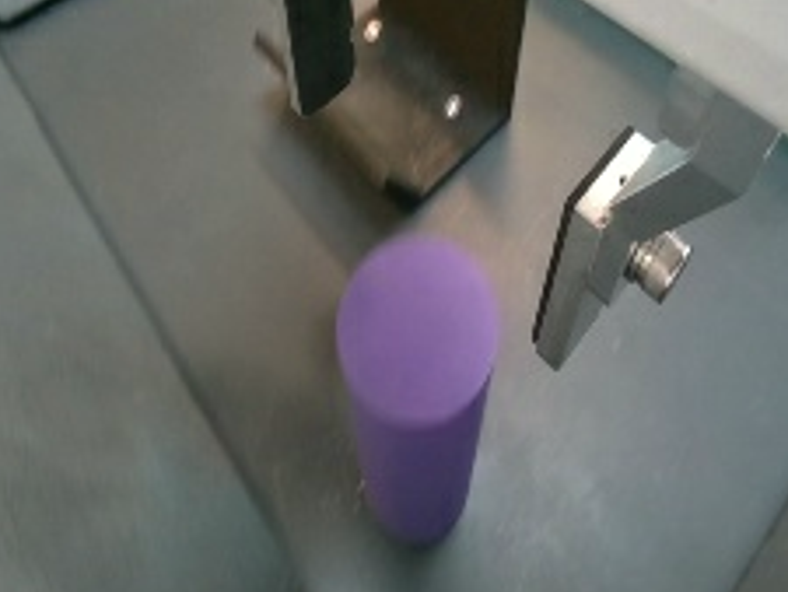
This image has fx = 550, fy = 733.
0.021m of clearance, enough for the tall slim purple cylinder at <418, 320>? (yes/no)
No
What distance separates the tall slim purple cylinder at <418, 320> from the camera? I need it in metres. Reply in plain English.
Approximately 0.17m.
